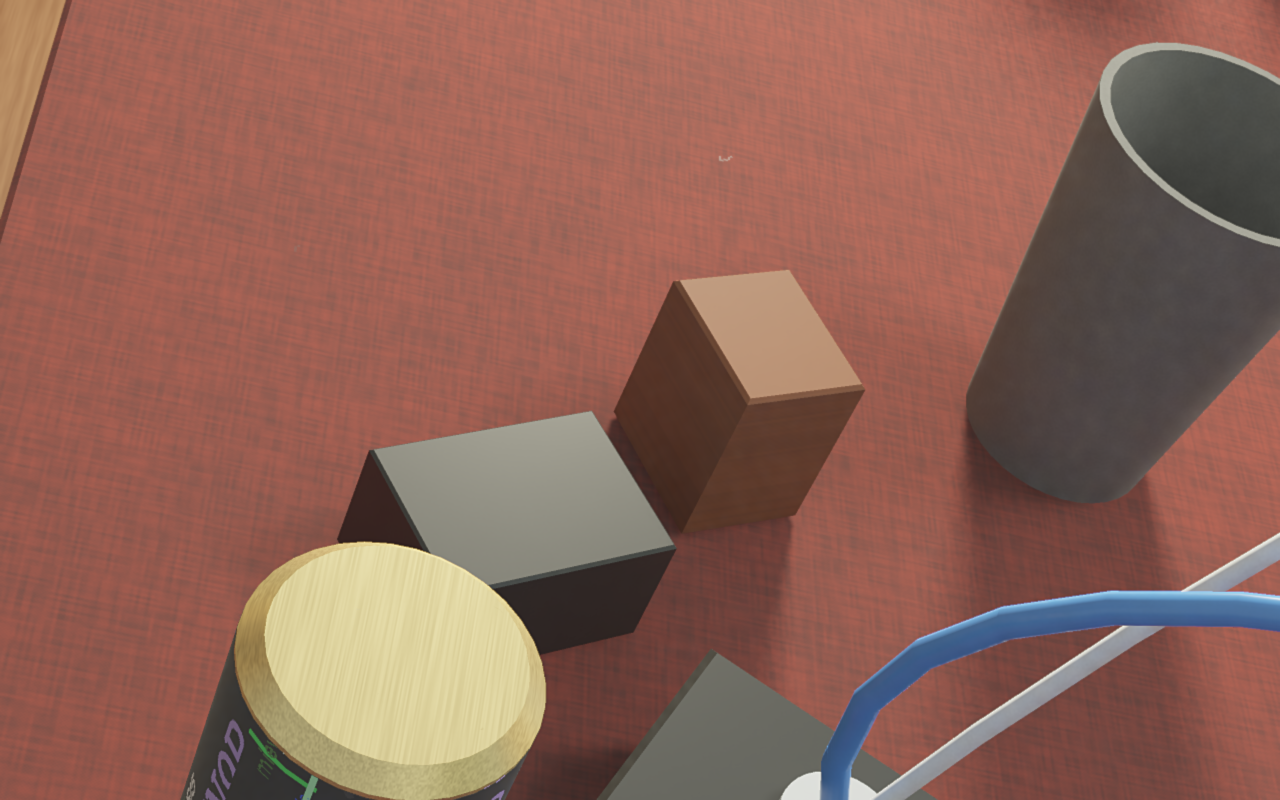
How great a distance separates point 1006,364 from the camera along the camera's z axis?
0.665 metres

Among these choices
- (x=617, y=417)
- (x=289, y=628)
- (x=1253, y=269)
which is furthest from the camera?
(x=617, y=417)

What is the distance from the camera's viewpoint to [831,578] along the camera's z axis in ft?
2.053

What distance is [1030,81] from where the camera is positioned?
82.6cm

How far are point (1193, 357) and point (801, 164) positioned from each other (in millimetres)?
167

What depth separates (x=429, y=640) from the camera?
1.288ft

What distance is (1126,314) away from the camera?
0.623 metres

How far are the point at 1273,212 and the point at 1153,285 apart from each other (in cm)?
6.9

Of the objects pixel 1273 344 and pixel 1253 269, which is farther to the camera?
pixel 1273 344

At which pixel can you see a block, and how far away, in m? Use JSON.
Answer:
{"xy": [736, 399], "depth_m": 0.588}

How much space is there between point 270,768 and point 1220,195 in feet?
1.271

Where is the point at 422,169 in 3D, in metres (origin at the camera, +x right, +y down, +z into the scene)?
(-0.064, -0.067, 0.687)

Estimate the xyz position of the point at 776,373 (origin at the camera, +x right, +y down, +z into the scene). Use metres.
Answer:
(0.034, -0.007, 0.594)

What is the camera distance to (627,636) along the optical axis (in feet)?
1.931

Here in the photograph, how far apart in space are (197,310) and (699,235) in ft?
0.536

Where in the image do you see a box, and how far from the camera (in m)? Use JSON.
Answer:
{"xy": [524, 522], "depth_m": 0.555}

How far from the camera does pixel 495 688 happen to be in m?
0.390

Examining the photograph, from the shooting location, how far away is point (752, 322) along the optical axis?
60.5 cm

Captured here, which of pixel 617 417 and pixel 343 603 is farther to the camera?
pixel 617 417
